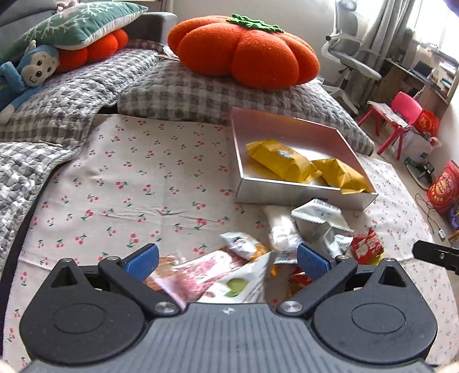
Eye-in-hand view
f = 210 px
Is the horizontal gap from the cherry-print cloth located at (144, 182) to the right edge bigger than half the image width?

yes

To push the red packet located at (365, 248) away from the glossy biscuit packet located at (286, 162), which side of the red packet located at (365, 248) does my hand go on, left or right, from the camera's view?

left

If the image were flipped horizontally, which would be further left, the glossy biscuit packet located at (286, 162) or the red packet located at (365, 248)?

the red packet

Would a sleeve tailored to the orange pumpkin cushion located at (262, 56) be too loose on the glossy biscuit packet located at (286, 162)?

yes

